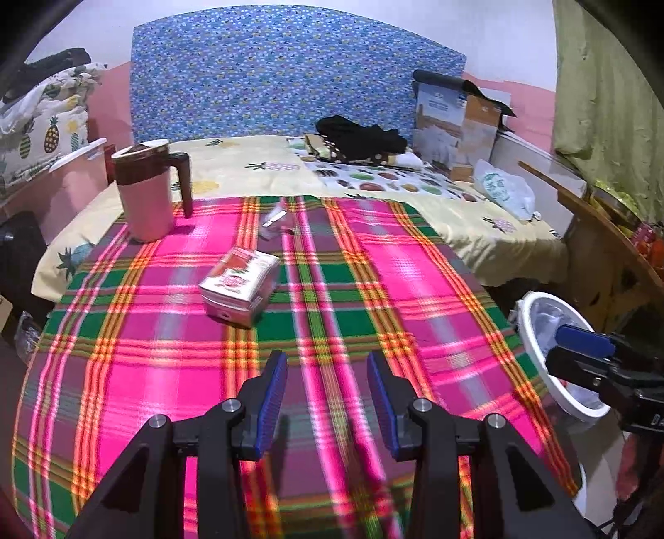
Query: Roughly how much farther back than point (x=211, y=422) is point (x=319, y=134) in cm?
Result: 100.9 centimetres
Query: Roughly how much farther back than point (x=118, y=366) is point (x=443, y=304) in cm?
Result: 11.9 centimetres
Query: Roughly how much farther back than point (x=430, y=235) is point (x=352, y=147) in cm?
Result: 55.3 centimetres
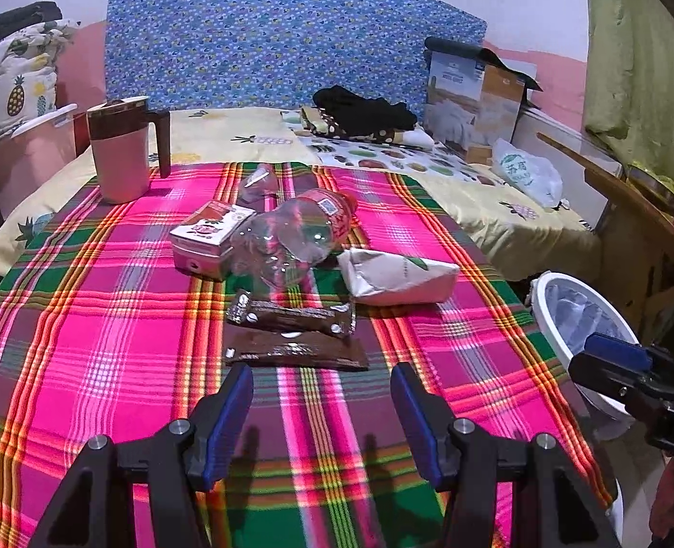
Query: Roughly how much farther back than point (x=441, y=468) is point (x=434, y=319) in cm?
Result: 17.8 centimetres
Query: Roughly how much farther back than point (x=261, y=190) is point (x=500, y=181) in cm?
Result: 66.0 centimetres
